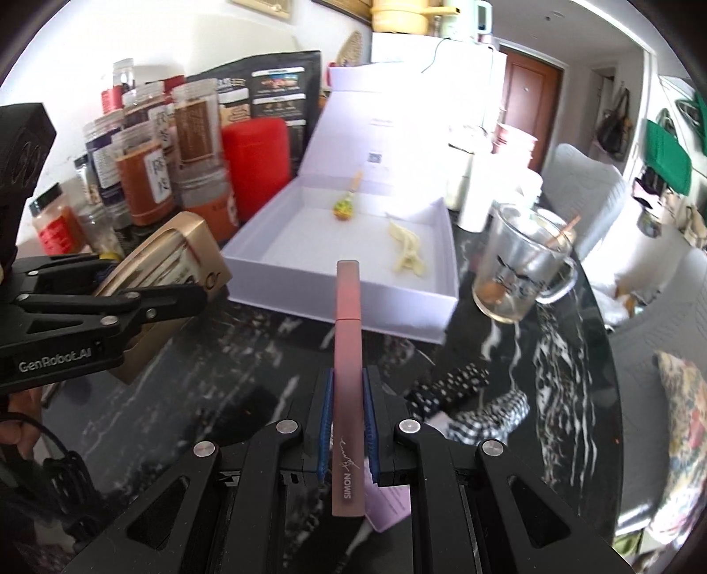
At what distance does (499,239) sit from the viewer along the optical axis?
22.1 centimetres

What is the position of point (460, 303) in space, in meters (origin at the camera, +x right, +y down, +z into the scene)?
(0.126, 0.003, 0.285)

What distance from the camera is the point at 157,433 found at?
0.544ft

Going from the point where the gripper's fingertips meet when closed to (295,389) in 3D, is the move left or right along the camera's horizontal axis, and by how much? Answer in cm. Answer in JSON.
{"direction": "left", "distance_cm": 4.3}

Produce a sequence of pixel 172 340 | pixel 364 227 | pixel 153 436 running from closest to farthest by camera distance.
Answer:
pixel 153 436 → pixel 172 340 → pixel 364 227

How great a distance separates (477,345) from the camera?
246mm

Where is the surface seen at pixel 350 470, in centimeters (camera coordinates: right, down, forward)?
(0.1, 6.7, 9.3)

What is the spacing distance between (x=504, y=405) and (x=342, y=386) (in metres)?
0.141

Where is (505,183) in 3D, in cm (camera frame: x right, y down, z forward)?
(29.2, -21.9, 40.6)

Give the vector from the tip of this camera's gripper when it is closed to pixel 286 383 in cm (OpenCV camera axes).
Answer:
(-5.1, 3.1, 8.4)

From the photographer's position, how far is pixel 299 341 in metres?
0.243

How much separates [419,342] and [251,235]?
0.697 ft

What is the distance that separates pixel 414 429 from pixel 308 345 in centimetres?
17.7

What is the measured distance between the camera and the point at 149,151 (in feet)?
0.640

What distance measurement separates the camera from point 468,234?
395 mm

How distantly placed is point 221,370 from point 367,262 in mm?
202

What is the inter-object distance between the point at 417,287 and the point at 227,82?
1.465ft

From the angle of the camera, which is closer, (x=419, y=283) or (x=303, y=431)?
(x=303, y=431)

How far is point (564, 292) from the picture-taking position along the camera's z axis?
23.8 cm

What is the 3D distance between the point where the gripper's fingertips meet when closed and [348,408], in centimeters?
2.3

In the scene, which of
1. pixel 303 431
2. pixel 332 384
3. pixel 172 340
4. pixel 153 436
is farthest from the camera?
pixel 172 340

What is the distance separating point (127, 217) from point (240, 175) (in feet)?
0.537

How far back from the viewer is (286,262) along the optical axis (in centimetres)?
31.7

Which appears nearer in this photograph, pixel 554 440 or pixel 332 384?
pixel 332 384

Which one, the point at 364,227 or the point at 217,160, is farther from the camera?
the point at 364,227

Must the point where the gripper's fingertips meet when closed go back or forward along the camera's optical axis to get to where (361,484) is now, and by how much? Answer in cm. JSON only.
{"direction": "back", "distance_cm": 3.9}

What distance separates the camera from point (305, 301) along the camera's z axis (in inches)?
9.78
